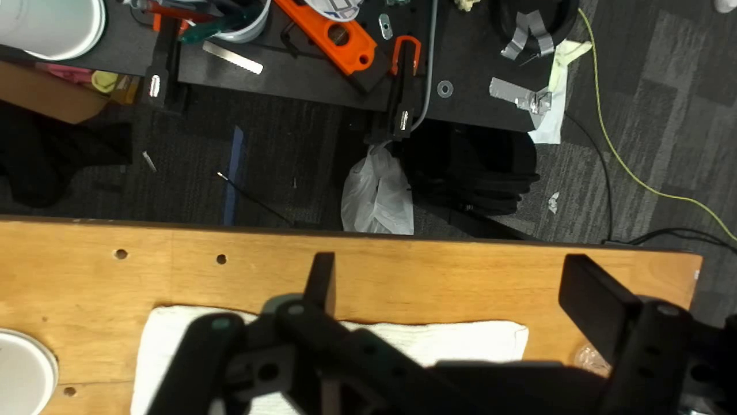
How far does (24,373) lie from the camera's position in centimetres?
34.0

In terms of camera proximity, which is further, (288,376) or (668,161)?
(668,161)

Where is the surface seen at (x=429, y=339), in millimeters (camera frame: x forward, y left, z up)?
(441, -61, -135)

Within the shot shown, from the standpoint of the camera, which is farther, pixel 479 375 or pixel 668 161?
pixel 668 161

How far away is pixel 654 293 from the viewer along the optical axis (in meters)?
0.497

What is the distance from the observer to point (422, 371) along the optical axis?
86mm

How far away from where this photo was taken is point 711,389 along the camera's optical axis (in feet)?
0.372

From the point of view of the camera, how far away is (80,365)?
0.368m

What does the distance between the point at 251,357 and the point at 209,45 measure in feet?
1.187

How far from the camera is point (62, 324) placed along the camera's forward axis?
0.358 metres

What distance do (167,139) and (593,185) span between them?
4.346ft

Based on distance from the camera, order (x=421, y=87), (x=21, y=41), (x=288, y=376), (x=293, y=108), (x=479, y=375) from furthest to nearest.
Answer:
(x=293, y=108) → (x=421, y=87) → (x=21, y=41) → (x=288, y=376) → (x=479, y=375)

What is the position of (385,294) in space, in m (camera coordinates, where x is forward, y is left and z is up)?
(0.422, -0.015, -0.084)

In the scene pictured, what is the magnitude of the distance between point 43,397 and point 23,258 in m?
0.118

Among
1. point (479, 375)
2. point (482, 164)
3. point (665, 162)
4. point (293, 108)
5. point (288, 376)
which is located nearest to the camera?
point (479, 375)

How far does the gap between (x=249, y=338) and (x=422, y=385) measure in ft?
0.167

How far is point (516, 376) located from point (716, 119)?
1860 millimetres

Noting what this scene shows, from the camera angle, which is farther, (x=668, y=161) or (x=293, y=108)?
(x=668, y=161)

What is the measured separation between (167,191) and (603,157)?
4.454ft

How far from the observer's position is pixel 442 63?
0.461m

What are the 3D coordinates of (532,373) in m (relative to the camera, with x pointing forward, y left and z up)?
(0.094, -0.036, -0.036)

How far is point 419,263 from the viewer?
0.424 meters

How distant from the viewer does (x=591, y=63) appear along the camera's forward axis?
4.352ft
